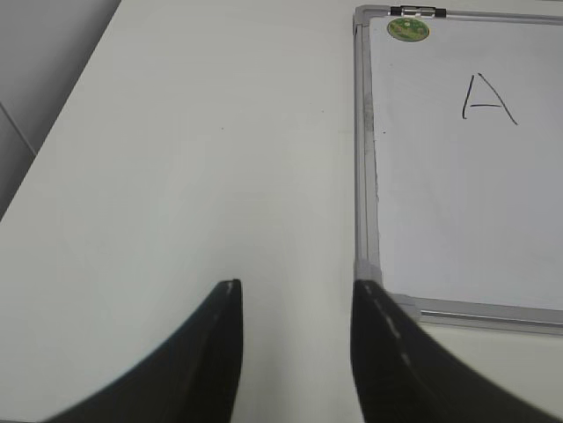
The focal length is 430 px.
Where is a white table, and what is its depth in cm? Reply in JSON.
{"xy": [176, 159], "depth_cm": 45.8}
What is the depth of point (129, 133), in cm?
48.0
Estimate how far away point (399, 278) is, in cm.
37.0
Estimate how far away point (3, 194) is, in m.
0.47
